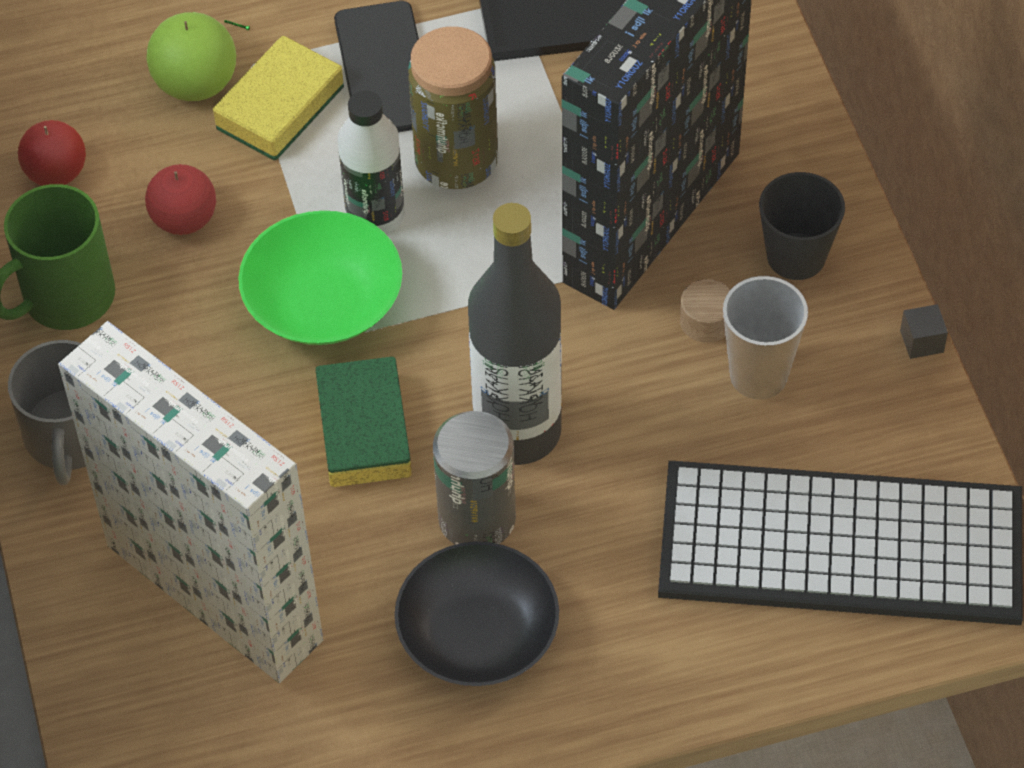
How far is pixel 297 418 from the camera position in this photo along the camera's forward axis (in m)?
2.423

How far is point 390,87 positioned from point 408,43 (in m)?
0.057

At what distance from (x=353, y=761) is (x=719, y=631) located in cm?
32.2

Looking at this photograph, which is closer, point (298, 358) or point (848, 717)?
point (848, 717)

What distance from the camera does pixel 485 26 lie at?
2.653m

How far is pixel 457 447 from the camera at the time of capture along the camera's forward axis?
225.9 centimetres

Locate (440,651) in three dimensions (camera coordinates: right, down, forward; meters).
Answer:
(-0.059, 0.220, 2.287)

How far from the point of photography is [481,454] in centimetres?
225.5

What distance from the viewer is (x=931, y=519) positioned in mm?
2335

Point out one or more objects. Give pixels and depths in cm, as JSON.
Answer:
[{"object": "sponge", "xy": [278, 98], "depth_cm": 258.5}, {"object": "block", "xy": [923, 331], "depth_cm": 242.5}]

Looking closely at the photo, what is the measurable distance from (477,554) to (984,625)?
16.71 inches

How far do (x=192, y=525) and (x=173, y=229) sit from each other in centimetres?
43.1

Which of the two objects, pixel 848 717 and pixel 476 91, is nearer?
pixel 848 717

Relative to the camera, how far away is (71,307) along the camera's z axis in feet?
8.049

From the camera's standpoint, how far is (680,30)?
2.286 metres

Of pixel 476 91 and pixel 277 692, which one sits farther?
pixel 476 91

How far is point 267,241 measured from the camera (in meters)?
2.488

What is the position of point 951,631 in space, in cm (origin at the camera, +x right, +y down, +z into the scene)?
(36.3, 20.5, 229.5)
